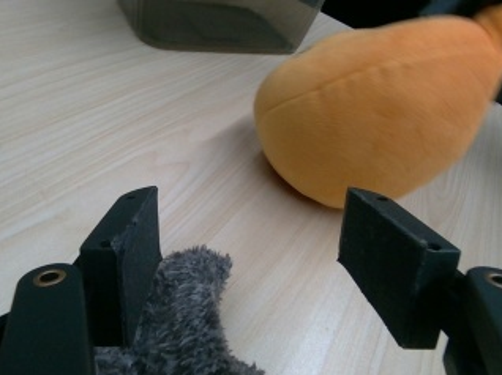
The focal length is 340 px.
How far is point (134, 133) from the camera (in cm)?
24.0
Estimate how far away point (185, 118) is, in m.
0.267
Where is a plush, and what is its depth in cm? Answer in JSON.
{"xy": [381, 107], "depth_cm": 18.3}
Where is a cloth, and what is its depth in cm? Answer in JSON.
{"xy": [191, 311], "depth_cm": 12.5}
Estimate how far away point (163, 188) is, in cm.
21.3
